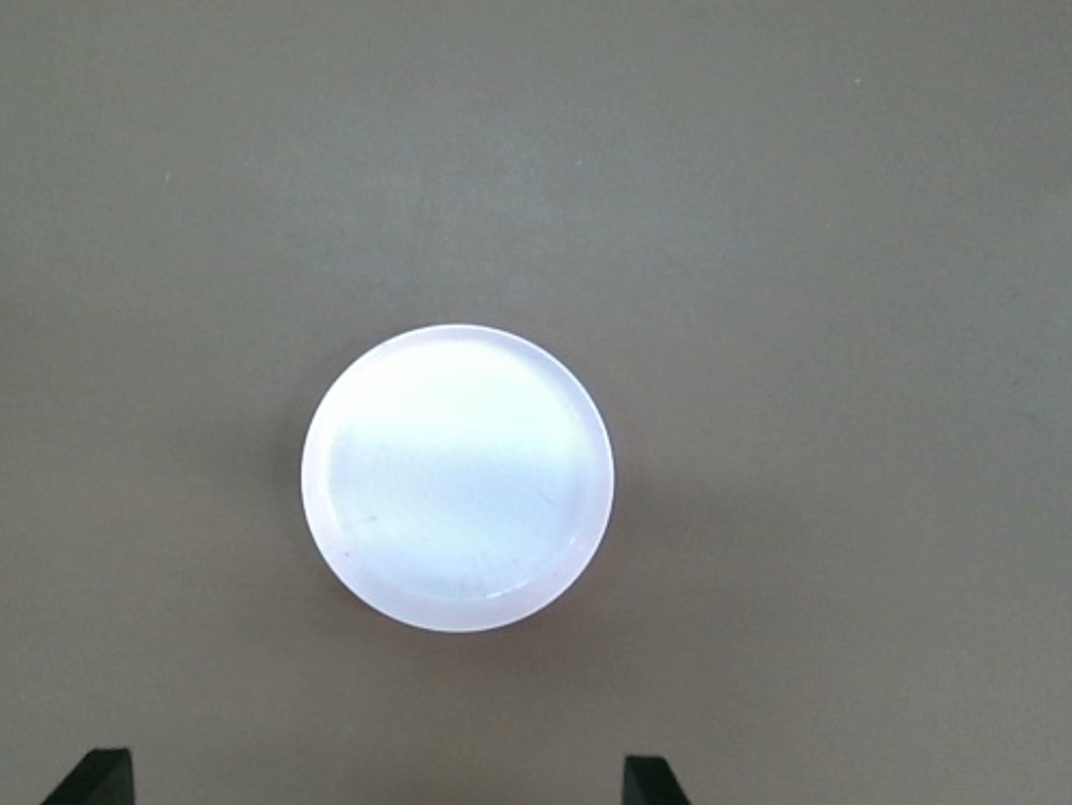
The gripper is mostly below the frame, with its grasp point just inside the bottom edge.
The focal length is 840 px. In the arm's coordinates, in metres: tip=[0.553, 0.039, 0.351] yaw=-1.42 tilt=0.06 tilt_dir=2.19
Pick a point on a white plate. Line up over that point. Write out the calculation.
White plate: pixel (457, 463)
Going straight down, the gripper lands at: (448, 488)
Gap right in the picture ≈ 0.005 m
Gap up in the picture ≈ 0.015 m
Picture right, in the arm's axes = (cos(yaw), sin(yaw)) = (cos(-1.42), sin(-1.42)) = (0.150, -0.989)
Picture up, in the arm's axes = (-sin(yaw), cos(yaw)) = (0.989, 0.150)
Move = gap right · picture right + gap up · picture up = 0.005 · (0.150, -0.989) + 0.015 · (0.989, 0.150) = (0.016, -0.003) m
Target = tip + move = (0.553, 0.039) + (0.016, -0.003) = (0.569, 0.036) m
Length of the move = √(0.016² + (-0.003)²) = 0.016 m
Lined up to begin with (within 0.02 m)? 0.016 < 0.02, so yes
